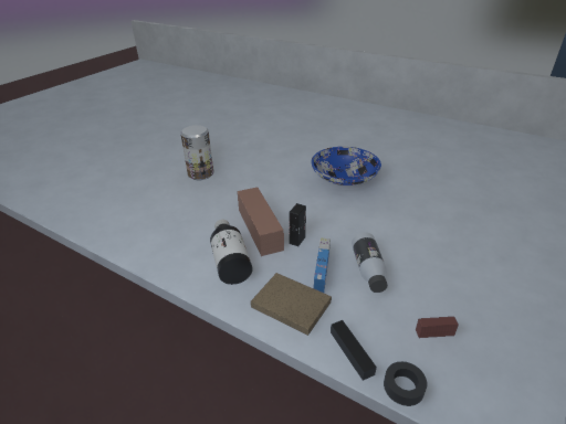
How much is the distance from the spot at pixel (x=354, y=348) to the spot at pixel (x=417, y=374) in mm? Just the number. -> 91
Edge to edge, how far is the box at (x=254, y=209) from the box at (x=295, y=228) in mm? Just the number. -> 17
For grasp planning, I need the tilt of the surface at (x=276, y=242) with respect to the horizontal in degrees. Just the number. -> 90
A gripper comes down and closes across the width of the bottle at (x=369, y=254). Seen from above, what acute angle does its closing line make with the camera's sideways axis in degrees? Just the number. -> 3
